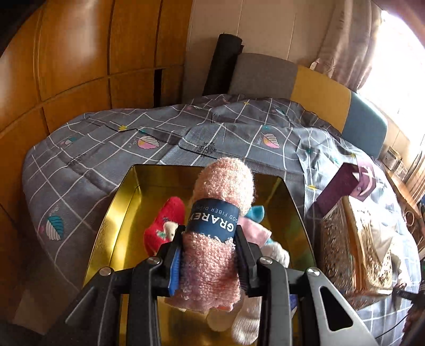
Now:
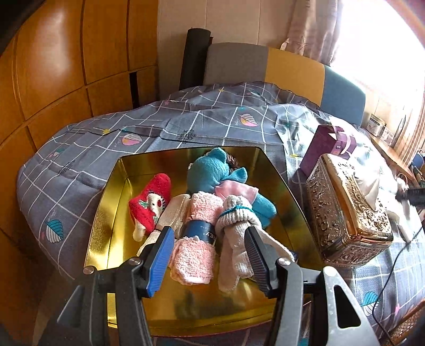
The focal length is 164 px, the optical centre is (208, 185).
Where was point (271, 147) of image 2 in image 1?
[291, 175]
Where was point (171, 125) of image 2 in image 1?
[191, 135]
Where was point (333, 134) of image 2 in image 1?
[357, 175]
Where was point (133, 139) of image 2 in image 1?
[149, 143]
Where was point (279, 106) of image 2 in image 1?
[302, 129]
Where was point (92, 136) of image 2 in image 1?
[108, 130]
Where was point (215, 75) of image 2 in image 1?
[241, 86]
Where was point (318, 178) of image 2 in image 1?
[334, 221]
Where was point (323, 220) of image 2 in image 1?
[331, 267]
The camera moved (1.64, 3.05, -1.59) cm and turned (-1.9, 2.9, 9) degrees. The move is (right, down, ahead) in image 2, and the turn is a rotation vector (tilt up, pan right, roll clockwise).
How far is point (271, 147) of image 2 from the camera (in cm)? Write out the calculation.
In image 1: (291, 175)
Lens distortion: too large to triangulate
Depth by eye ≈ 38.1 cm
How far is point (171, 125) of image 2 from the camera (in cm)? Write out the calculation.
In image 1: (191, 135)
Lens distortion: small
With the camera's turn undone = (191, 135) rotated by (1.9, -2.9, -9) degrees = (174, 133)
Disparity in y = 133 − 125 = 8 px, too small to triangulate
Depth by eye ≈ 43.6 cm
